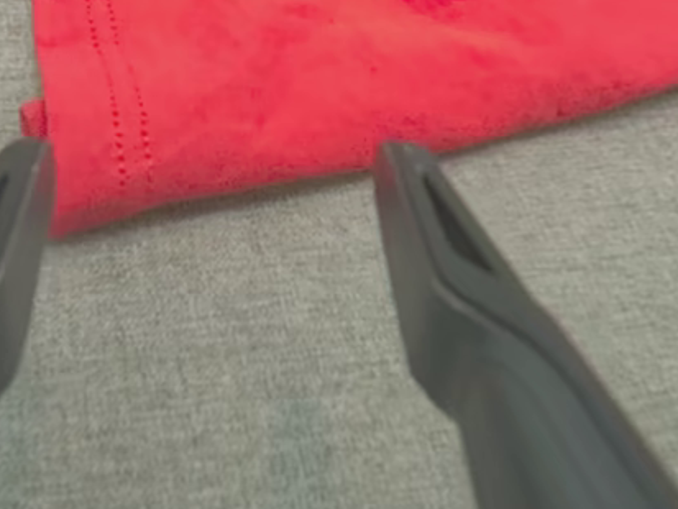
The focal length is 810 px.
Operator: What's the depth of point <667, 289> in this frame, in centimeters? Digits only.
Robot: 18.2
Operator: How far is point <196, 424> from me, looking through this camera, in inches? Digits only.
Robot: 5.5
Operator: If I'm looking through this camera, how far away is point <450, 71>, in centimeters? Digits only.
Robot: 17.8
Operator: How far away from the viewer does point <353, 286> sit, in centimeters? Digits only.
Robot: 16.0
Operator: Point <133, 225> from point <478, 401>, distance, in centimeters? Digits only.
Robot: 8.9
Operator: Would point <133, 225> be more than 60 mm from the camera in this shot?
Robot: Yes.
